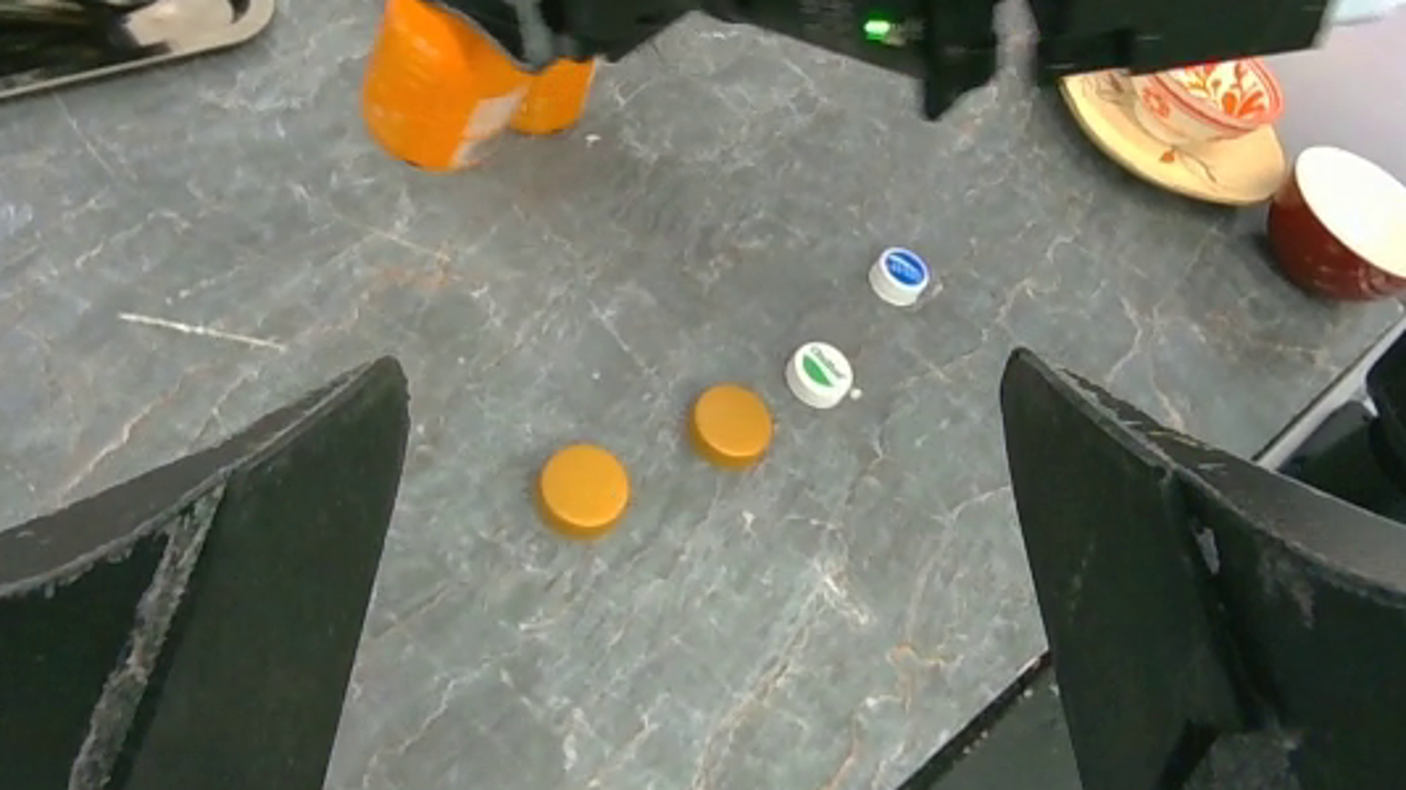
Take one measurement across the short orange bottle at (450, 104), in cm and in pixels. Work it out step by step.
Real size ≈ 6.0 cm
Edges: (377, 45), (492, 138)
Size in pixels = √((492 - 377)² + (138 - 45)²) = 148 px
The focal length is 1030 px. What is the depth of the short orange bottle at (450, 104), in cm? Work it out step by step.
Distance from the camera = focal length · real size / size in pixels = 1030 · 6.0 / 148 = 41.8 cm
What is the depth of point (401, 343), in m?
0.467
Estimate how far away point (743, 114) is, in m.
0.642
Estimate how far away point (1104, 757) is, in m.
0.112
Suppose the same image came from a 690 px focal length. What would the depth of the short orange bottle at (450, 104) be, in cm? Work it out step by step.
Distance from the camera = focal length · real size / size in pixels = 690 · 6.0 / 148 = 28.0 cm
